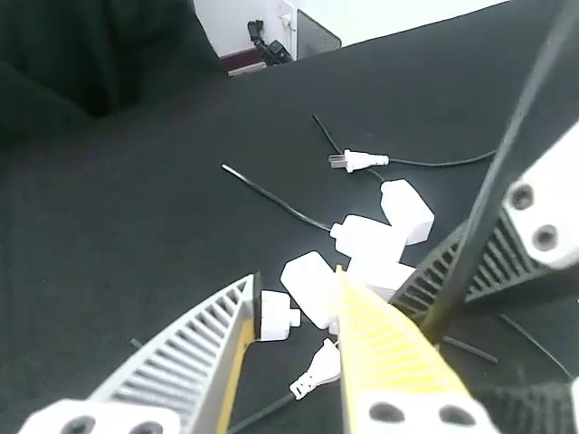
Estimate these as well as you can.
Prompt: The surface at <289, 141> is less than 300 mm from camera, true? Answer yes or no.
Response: no

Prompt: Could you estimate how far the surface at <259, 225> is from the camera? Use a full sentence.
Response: From the viewpoint of this photo, the surface at <259, 225> is 328 mm away.

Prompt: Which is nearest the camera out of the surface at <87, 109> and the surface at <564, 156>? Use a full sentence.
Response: Of the surface at <87, 109> and the surface at <564, 156>, the one in front from the camera's view is the surface at <564, 156>.

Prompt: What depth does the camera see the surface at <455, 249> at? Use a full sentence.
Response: The surface at <455, 249> has a depth from the camera of 112 mm.

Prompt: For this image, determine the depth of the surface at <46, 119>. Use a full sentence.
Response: The surface at <46, 119> appears at a camera distance of 418 mm.

